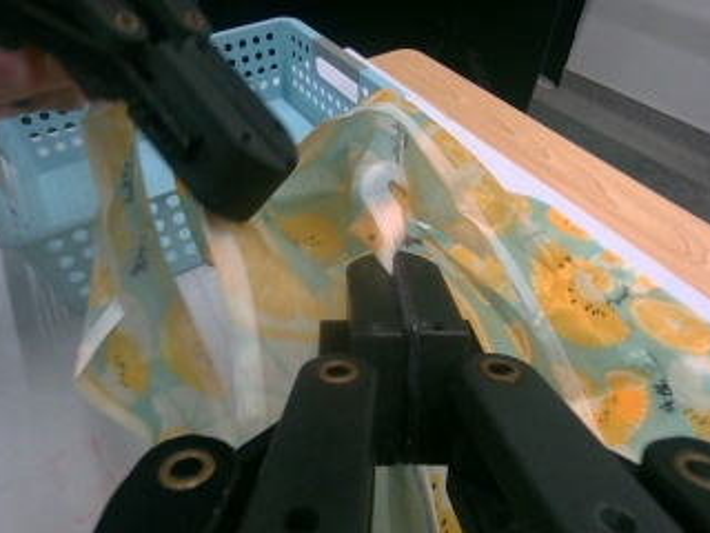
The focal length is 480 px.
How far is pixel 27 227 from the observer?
32.5cm

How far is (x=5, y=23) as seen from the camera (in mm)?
98

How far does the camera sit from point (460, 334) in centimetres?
8.0

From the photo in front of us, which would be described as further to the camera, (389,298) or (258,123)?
(258,123)

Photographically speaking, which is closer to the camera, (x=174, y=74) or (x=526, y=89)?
(x=174, y=74)

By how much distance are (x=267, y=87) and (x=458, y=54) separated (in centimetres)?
114.0

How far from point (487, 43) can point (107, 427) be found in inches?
55.73

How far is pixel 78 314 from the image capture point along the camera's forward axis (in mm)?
337

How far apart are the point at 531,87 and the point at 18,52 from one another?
140.9cm

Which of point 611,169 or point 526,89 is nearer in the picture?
point 611,169

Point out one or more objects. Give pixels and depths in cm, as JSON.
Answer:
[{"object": "basket", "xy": [305, 67], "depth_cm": 48.1}]

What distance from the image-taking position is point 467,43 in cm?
143.3

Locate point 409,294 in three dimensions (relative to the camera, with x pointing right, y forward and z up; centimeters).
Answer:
(1.0, 9.2, -0.5)

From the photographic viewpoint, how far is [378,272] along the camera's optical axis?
11.0 cm

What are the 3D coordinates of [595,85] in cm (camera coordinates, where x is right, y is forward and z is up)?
(83.5, 168.1, 62.9)

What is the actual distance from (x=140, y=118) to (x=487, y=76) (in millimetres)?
1485

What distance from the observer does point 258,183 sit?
0.11 m

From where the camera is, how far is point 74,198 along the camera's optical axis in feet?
1.39
